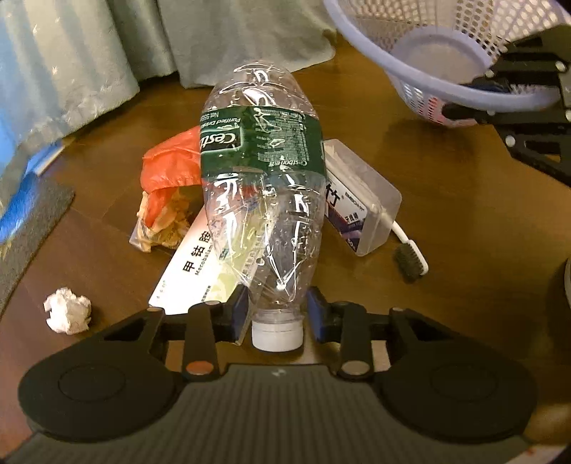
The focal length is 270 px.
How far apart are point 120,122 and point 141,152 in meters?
0.210

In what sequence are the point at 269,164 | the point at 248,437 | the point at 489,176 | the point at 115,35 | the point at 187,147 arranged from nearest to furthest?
the point at 248,437 < the point at 269,164 < the point at 187,147 < the point at 489,176 < the point at 115,35

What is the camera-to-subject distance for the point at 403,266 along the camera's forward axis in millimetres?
197

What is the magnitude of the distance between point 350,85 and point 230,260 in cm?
41.8

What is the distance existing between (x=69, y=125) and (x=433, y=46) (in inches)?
29.09

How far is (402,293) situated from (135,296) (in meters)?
0.234

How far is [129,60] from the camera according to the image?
51.6 cm

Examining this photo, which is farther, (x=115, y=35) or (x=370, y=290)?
(x=115, y=35)

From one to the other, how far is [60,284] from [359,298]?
335 millimetres

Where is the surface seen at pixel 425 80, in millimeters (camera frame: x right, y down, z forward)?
(108, -109, 153)

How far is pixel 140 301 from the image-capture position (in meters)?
0.214

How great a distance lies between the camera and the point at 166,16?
0.387 m

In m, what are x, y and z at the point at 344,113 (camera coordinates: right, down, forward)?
(0.095, -0.167, 0.355)

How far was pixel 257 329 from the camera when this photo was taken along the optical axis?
13.5 centimetres

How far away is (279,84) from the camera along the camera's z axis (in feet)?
0.524

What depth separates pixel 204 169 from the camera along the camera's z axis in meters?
0.146

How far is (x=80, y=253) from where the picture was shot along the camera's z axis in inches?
10.36

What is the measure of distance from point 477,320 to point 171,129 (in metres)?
0.488

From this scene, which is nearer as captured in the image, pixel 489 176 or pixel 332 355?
pixel 332 355

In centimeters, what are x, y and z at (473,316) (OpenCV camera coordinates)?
(15.6, 7.1, 16.2)

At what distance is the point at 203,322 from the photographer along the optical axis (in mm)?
84

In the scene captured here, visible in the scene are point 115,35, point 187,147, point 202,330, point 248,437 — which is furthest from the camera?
point 115,35

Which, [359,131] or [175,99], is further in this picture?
[175,99]
